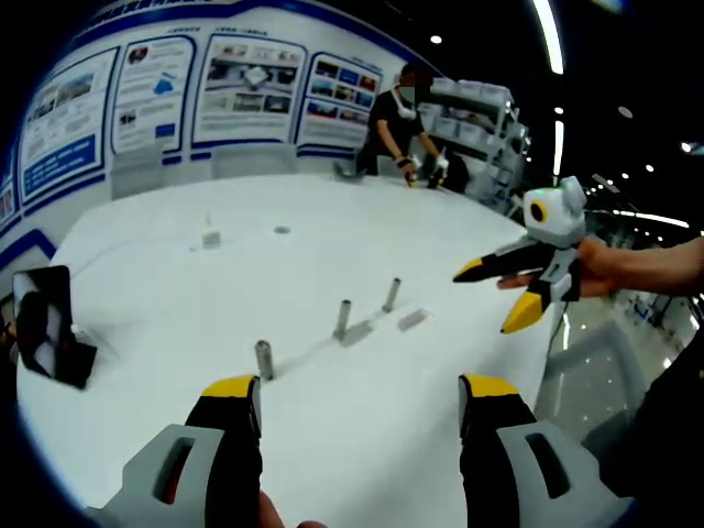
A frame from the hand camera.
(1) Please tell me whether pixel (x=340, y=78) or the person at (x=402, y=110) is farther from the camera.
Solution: Pixel (x=340, y=78) is farther.
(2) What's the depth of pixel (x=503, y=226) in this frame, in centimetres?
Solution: Somewhere near 113.7 cm.
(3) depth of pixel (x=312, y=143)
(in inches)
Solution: I'd estimate 84.1 in.
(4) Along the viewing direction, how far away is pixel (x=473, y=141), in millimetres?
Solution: Pixel (x=473, y=141) sits about 1988 mm away.
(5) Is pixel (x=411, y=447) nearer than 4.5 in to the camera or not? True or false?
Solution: False
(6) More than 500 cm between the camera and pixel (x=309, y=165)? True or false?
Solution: False
